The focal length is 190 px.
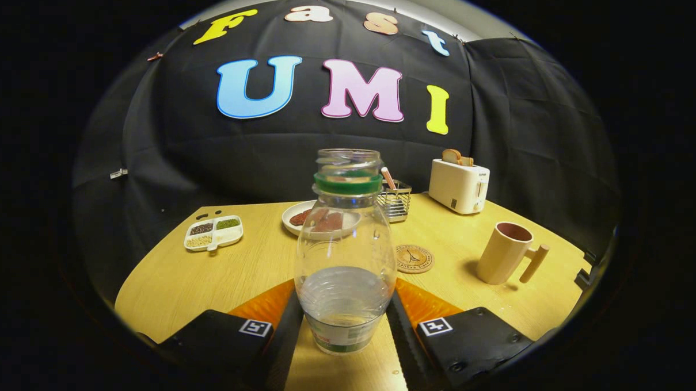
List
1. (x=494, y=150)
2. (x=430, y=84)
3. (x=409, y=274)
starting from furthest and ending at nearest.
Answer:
1. (x=494, y=150)
2. (x=430, y=84)
3. (x=409, y=274)

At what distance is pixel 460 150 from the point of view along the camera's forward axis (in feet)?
3.01

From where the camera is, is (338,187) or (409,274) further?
(409,274)

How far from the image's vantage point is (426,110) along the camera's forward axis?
0.75 meters

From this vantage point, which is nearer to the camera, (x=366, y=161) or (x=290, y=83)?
(x=366, y=161)

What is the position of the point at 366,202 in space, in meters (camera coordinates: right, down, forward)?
(0.009, 0.004, 0.089)

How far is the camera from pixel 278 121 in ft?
1.81

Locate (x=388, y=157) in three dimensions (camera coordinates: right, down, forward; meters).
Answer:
(0.163, -0.176, 0.741)

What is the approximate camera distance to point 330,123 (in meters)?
0.62

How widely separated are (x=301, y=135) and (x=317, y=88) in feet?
0.69

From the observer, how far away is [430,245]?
352 mm

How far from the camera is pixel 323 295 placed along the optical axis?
3.42 inches

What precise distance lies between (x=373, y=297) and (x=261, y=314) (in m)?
0.07

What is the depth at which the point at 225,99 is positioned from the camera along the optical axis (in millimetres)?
455

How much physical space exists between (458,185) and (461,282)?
37.8cm

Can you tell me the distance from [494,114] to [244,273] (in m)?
1.39

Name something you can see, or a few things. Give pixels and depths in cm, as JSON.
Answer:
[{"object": "bottle", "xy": [345, 257], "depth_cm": 8.6}, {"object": "bench", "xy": [205, 275], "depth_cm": 22.5}, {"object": "coaster", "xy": [414, 259], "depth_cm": 30.4}]

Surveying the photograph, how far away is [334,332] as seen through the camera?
3.58 inches
